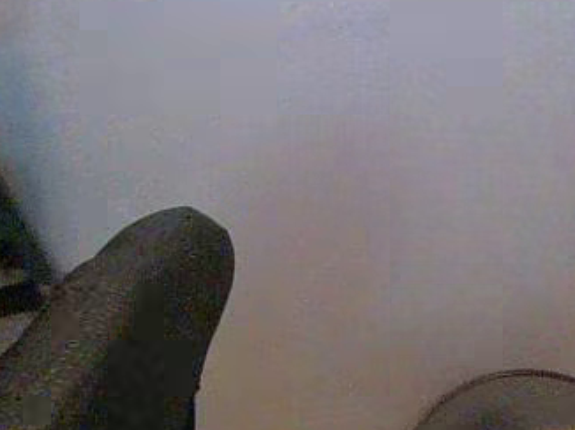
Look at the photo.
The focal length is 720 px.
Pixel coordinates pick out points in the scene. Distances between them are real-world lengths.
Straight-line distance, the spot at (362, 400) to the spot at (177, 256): 74.8cm.
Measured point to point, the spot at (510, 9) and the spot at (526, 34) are 2.7cm apart.
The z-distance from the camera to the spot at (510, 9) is 55.0cm.
